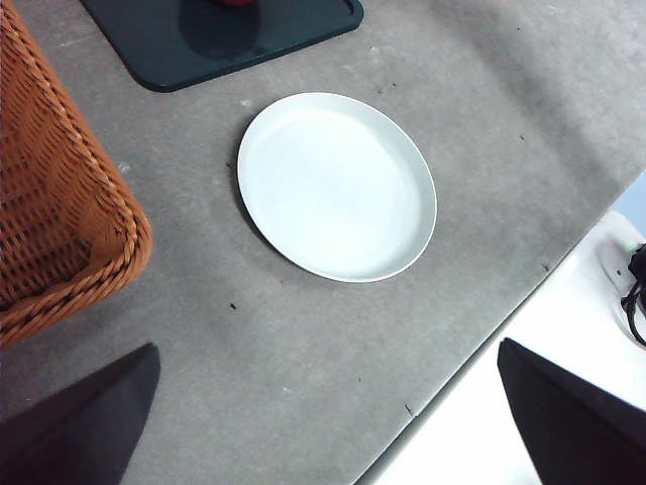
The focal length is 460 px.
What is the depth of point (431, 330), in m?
0.40
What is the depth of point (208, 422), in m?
0.31
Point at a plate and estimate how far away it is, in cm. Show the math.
Location: (335, 184)
Opposite edges: (260, 111), (412, 263)
Size in the image = sqrt((412 - 260)^2 + (263 - 111)^2) = 215 px
Real size: about 18.9 cm
Distance from the camera = focal length * real size / size in the image = 460 * 18.9 / 215 = 40.4 cm
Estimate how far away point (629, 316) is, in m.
0.49
